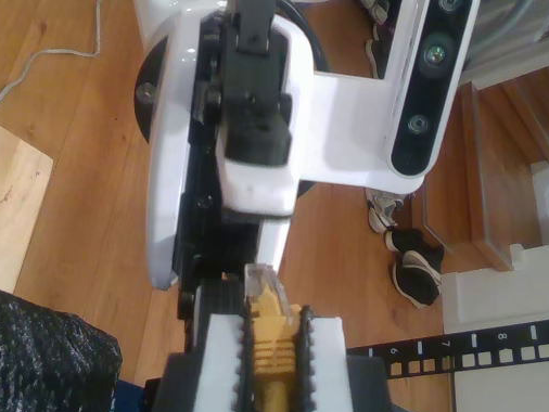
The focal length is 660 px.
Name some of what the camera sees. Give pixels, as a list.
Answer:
- cable (275, 385)

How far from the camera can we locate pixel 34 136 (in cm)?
167.0

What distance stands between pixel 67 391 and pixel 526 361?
36.7cm

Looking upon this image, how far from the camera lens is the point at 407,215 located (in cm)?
303.7

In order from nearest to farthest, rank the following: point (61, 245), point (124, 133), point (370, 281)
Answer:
1. point (61, 245)
2. point (124, 133)
3. point (370, 281)

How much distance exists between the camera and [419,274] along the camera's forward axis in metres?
3.014

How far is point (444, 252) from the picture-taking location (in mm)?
3080

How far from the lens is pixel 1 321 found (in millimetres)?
526

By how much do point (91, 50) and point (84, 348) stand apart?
147.6 centimetres

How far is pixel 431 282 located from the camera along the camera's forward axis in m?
3.036

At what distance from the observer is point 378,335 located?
2.762 m

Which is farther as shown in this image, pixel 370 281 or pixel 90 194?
pixel 370 281

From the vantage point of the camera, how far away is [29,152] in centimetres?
70.4

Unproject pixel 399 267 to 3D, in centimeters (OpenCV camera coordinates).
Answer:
(56.2, 27.5, 297.2)

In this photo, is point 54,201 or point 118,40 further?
point 118,40

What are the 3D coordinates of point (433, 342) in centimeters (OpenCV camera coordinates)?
(12.7, 10.9, 53.2)

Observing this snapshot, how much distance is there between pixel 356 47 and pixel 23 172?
2.818 metres

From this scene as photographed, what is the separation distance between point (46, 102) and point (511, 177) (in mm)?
2562
